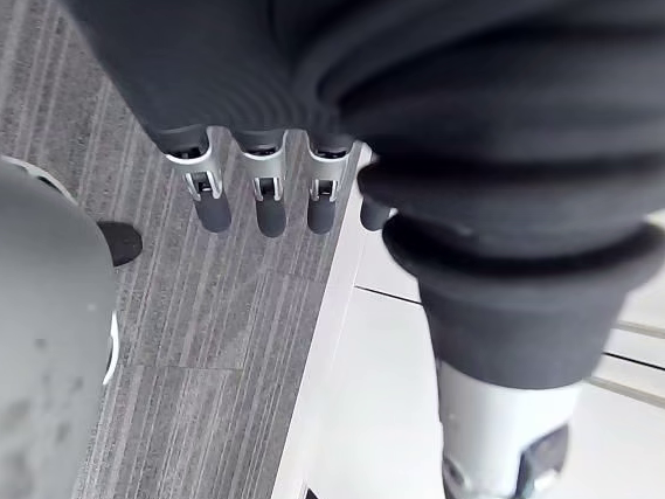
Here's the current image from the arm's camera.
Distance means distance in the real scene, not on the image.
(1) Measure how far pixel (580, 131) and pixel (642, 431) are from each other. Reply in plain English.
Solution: The distance is about 0.428m.
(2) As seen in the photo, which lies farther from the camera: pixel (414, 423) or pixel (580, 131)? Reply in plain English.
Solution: Pixel (414, 423) is further.
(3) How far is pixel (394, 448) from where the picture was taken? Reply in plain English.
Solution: It's 0.596m away.
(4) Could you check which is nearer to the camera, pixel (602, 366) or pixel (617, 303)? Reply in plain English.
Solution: Pretty sure it's pixel (617, 303).
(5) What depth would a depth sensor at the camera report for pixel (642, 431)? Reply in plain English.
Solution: 0.329m.
